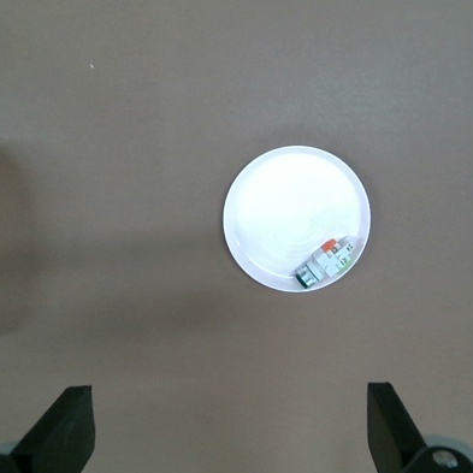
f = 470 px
### Quick one: lateral offset from the jaws to the pale plate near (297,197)? In mm, please. Digits only. Count right as positive.
+62

### How far away from the viewer does the pale plate sit? In mm, please. Digits only.
596

### Compute the up-down displacement of the pale plate from the gripper's pointing axis in the gripper frame. In mm, please. Digits only. Positive means up.
+42

